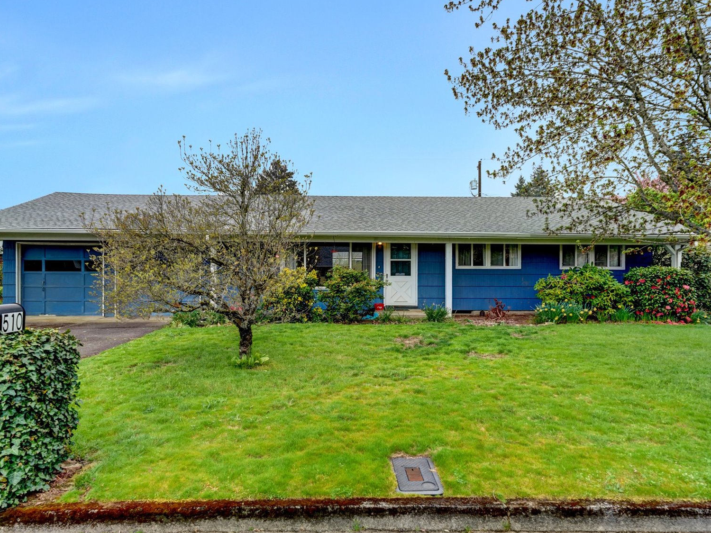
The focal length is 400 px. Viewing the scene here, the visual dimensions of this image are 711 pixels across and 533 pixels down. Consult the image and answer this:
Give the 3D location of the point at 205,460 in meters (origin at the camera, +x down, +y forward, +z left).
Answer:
(1.68, 3.39, 1.31)

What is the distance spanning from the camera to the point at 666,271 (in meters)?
11.5

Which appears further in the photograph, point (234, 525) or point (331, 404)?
point (331, 404)

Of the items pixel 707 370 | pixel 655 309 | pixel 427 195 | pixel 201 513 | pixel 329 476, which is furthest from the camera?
pixel 427 195

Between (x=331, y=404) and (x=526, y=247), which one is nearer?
(x=331, y=404)

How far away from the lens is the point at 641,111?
6835 millimetres

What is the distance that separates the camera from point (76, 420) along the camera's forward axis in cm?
326

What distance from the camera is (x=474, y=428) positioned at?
4196 millimetres

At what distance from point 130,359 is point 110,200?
376 inches

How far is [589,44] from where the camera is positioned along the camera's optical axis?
680 cm

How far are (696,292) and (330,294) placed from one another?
10465 mm

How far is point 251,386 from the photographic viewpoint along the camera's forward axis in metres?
5.45

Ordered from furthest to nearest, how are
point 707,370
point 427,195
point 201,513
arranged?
point 427,195, point 707,370, point 201,513

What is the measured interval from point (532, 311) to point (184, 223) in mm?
10871

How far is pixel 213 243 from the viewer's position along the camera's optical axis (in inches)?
256

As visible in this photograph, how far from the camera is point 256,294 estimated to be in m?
6.42

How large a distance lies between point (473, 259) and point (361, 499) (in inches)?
435

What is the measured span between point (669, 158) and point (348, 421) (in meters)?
6.76

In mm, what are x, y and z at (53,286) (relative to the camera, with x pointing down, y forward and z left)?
(632, 11848, 9301)

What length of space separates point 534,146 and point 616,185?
6.98ft

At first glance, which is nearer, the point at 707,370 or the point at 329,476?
the point at 329,476

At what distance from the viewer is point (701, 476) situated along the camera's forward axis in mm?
3299

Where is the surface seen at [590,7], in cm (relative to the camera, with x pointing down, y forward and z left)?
(-429, 676, -388)
